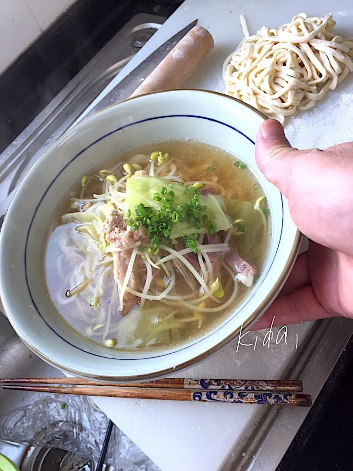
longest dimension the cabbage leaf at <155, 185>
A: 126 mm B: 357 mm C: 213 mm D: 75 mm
D
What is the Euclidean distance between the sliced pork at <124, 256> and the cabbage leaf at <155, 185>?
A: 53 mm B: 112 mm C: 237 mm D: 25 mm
A
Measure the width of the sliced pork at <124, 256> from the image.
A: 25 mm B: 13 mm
A
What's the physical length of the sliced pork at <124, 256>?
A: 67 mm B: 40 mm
A
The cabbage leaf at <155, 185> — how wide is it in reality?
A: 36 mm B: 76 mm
A
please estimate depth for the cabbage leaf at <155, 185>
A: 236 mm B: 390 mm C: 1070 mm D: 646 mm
B
